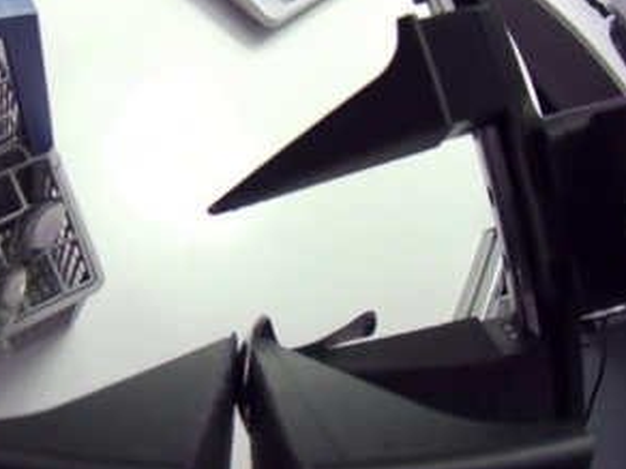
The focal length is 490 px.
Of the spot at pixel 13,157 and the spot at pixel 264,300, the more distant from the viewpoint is the spot at pixel 264,300.
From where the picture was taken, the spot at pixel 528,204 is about 118 mm away.
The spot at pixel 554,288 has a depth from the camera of 119 mm.
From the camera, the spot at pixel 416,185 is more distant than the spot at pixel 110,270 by 170 mm.
